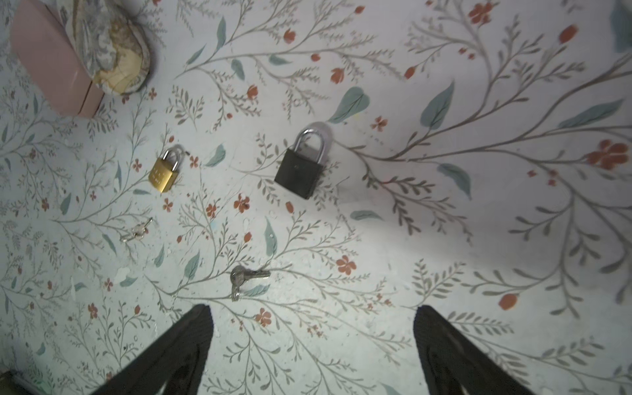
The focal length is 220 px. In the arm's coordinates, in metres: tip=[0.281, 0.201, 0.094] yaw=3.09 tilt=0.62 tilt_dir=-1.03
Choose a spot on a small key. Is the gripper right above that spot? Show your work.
Small key: pixel (242, 275)
Spot straight below the gripper: (350, 266)
Offset right in the image ≈ -0.096 m
Offset up in the image ≈ -0.015 m
Image right, in the arm's axes = (cos(yaw), sin(yaw)) = (cos(3.09), sin(3.09)) = (-0.999, 0.052)
Image up, in the arm's axes = (-sin(yaw), cos(yaw)) = (-0.052, -0.999)
Move = offset right · image right + offset up · image up = -0.096 · (-0.999, 0.052) + (-0.015) · (-0.052, -0.999) = (0.097, 0.010) m
Target = tip + move = (0.281, 0.201) + (0.097, 0.010) = (0.378, 0.211) m
Length of the move = √(0.097² + 0.010²) = 0.098 m
Lined up (within 0.02 m)? 0.098 ≥ 0.02, so no
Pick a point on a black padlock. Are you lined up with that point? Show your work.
Black padlock: pixel (299, 171)
Spot straight below the gripper: (350, 266)
Offset right in the image ≈ -0.036 m
Offset up in the image ≈ 0.068 m
Image right, in the arm's axes = (cos(yaw), sin(yaw)) = (cos(3.09), sin(3.09)) = (-0.999, 0.052)
Image up, in the arm's axes = (-sin(yaw), cos(yaw)) = (-0.052, -0.999)
Move = offset right · image right + offset up · image up = -0.036 · (-0.999, 0.052) + 0.068 · (-0.052, -0.999) = (0.032, -0.070) m
Target = tip + move = (0.281, 0.201) + (0.032, -0.070) = (0.313, 0.131) m
Length of the move = √(0.032² + (-0.070)²) = 0.077 m
Lined up (within 0.02 m)? 0.077 ≥ 0.02, so no
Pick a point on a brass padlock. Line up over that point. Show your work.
Brass padlock: pixel (163, 173)
Spot straight below the gripper: (350, 266)
Offset right in the image ≈ -0.183 m
Offset up in the image ≈ 0.073 m
Image right, in the arm's axes = (cos(yaw), sin(yaw)) = (cos(3.09), sin(3.09)) = (-0.999, 0.052)
Image up, in the arm's axes = (-sin(yaw), cos(yaw)) = (-0.052, -0.999)
Move = offset right · image right + offset up · image up = -0.183 · (-0.999, 0.052) + 0.073 · (-0.052, -0.999) = (0.179, -0.082) m
Target = tip + move = (0.281, 0.201) + (0.179, -0.082) = (0.460, 0.119) m
Length of the move = √(0.179² + (-0.082)²) = 0.197 m
Already lined up (within 0.02 m)? 0.197 ≥ 0.02, so no
